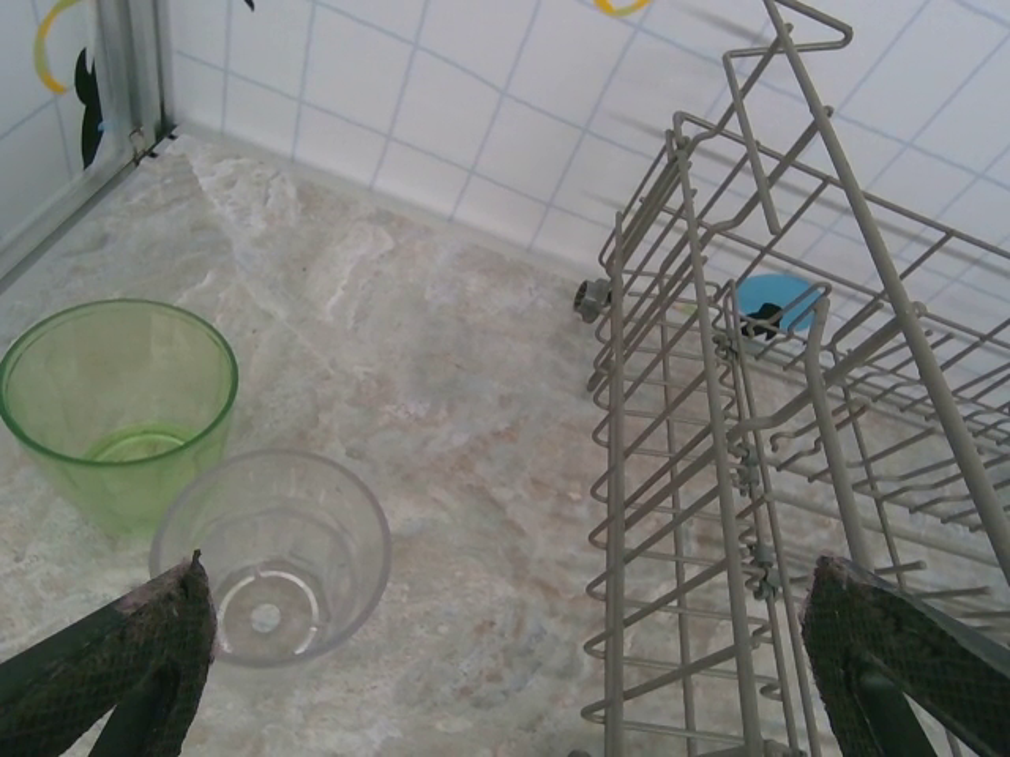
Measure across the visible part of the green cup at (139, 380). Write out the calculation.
Real size: about 8.4 cm
Edge pixels: (49, 471), (201, 319)
Apparent size = sqrt((201 - 49)^2 + (471 - 319)^2) = 215 px
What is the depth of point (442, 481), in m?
0.370
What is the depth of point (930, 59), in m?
0.409
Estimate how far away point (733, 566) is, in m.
0.204
